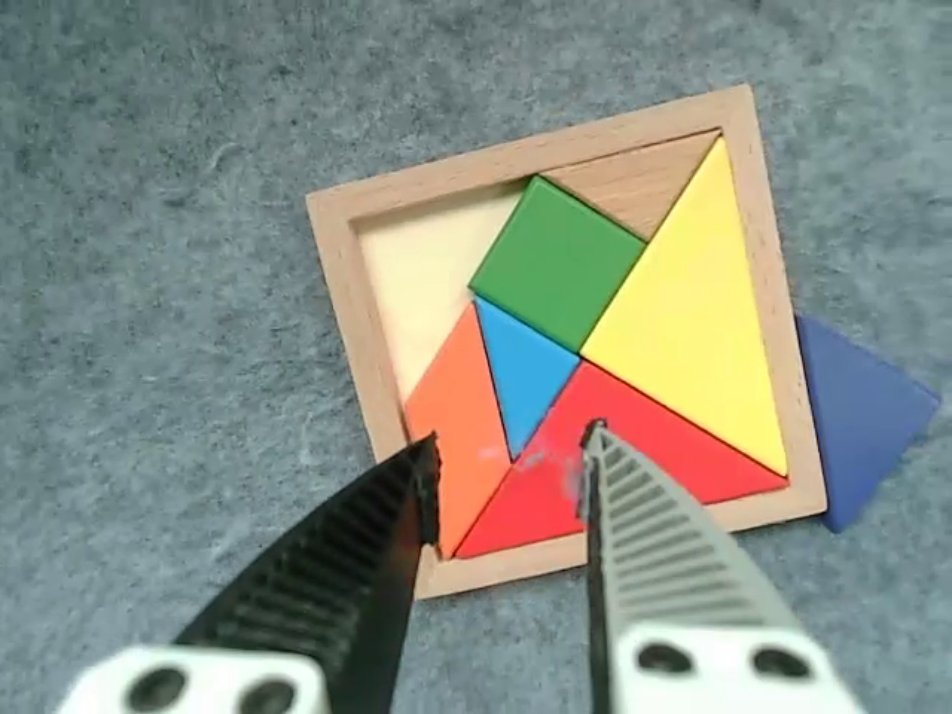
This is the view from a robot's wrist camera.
Turned upside down by a half turn, would the image show the yellow triangle at (x=690, y=320) in its right half?
A: no
B: yes
Answer: A
Pushing the yellow triangle at (x=690, y=320) from its right side in the image, would it travel toward the edge or the middle of the photo?
A: the edge
B: the middle
Answer: B
Which way do you tap the green square, left or right in this view, to open the gap between it and the dark blue triangle at (x=856, y=409)?
A: right
B: left
Answer: B
Which edge of the image, right or left, should be trimmed inward to remove the green square while keeping the dark blue triangle at (x=856, y=409)?
A: right
B: left
Answer: B
